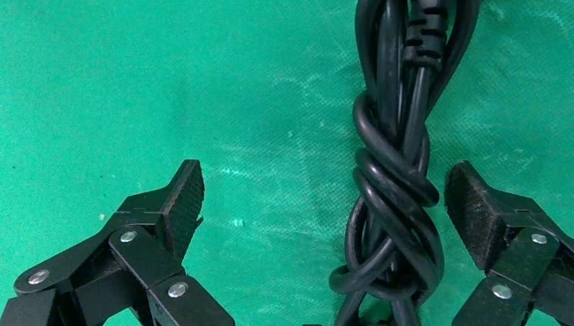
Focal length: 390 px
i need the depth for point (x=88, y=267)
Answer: I'd estimate 4.0 inches.
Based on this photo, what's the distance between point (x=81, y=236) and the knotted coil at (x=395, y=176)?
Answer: Close to 6.7 inches.
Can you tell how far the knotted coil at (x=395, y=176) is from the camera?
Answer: 5.1 inches, roughly.
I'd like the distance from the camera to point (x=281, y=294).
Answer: I'd say 7.1 inches.
